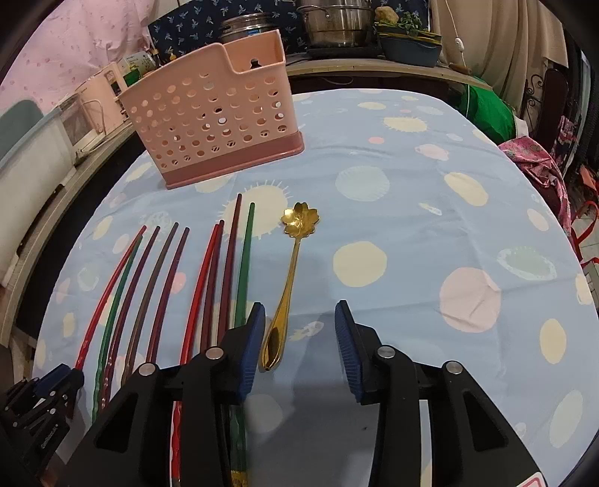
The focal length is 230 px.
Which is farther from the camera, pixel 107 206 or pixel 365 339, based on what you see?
pixel 107 206

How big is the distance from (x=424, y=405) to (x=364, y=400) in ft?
0.185

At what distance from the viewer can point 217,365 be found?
7.0 cm

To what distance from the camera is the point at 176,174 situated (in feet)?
0.804

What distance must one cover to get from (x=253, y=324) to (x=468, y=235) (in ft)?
0.523

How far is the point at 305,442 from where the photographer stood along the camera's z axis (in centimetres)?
8.9

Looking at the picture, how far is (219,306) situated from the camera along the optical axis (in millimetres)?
146

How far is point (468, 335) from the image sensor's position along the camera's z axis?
103mm

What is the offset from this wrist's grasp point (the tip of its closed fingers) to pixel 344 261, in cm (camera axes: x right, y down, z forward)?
(2.7, -3.0, 2.1)

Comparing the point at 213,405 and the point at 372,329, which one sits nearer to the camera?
the point at 213,405

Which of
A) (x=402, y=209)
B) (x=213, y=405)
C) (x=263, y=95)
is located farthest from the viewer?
(x=263, y=95)

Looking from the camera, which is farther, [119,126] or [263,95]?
[119,126]

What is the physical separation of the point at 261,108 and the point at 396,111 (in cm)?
22.2

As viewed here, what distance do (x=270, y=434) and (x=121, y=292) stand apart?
0.591ft

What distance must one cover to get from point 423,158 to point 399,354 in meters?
0.207

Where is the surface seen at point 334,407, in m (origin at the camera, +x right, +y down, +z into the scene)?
(0.017, 0.080, 0.099)

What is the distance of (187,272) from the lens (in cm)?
16.9

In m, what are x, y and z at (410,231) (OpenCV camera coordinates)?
(0.078, -0.014, 0.153)

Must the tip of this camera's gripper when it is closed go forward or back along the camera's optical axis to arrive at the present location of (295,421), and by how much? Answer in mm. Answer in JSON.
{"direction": "back", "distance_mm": 32}

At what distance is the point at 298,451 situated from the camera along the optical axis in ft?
0.283

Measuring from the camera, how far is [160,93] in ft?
0.520

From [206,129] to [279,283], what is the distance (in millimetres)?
178

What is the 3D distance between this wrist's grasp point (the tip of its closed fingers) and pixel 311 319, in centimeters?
0.6

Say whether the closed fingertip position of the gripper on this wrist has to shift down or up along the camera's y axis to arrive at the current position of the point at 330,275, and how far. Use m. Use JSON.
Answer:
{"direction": "up", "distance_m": 0.022}

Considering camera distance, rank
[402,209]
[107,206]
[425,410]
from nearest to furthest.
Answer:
[425,410] → [402,209] → [107,206]

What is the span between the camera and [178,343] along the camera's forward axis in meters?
0.133

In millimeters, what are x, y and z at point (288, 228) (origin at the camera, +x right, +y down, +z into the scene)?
(-9, -17, 172)
